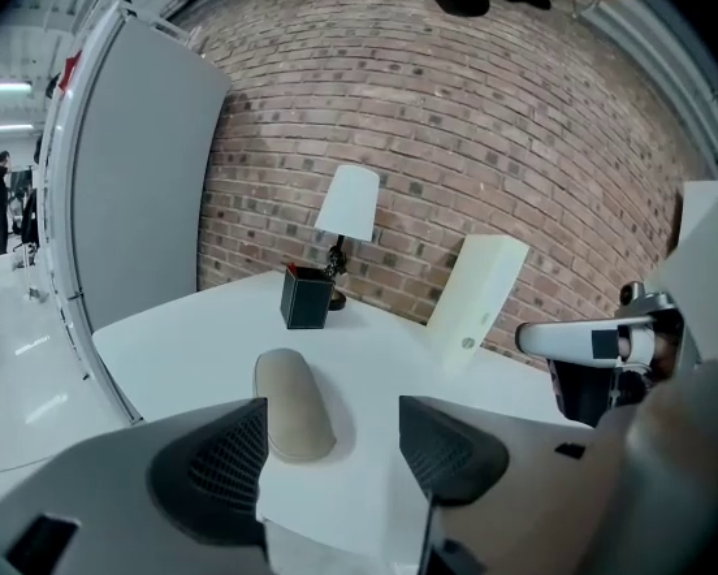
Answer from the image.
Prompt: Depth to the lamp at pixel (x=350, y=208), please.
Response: The range from the camera to the lamp at pixel (x=350, y=208) is 47.1 centimeters.

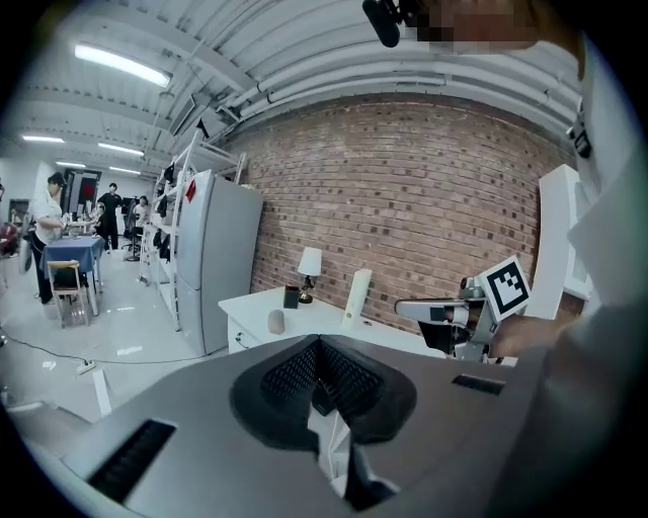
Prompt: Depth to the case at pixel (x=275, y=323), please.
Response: The range from the camera to the case at pixel (x=275, y=323) is 65.0 centimeters.

